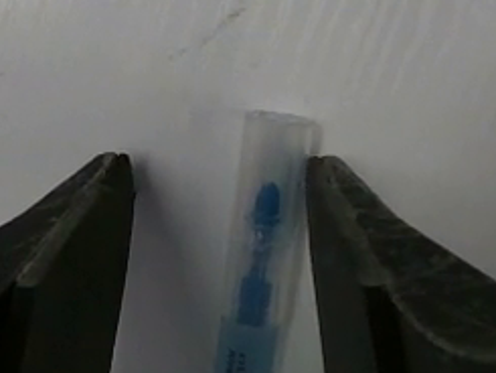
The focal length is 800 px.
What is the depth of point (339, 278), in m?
0.101
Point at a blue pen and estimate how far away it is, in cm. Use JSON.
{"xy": [276, 142], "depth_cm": 14.6}
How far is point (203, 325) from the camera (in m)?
0.150
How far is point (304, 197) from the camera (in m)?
0.147
